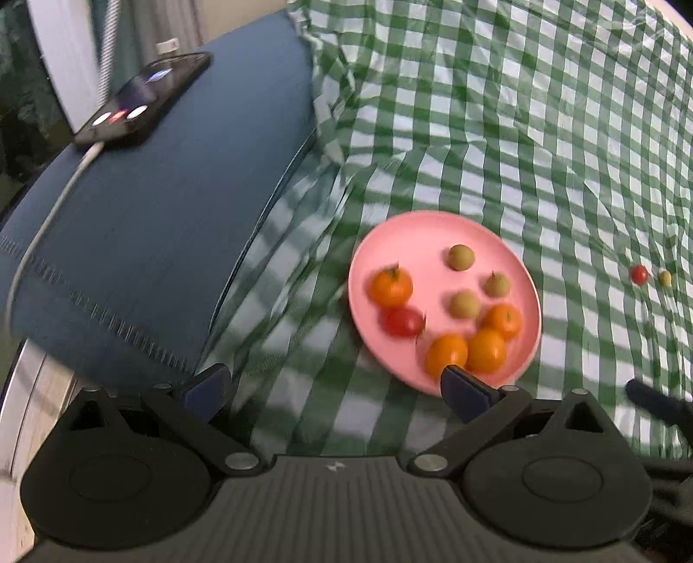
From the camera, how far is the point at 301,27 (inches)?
13.4 inches from the camera.
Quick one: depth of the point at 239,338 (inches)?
Estimated at 9.3 inches.
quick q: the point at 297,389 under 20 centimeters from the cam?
No.
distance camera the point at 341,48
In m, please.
The point at 341,48 sits about 0.395 meters away.
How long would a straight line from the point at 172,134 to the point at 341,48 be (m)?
They're about 0.347 meters apart.
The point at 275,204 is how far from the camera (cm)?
33.1 centimeters, roughly.
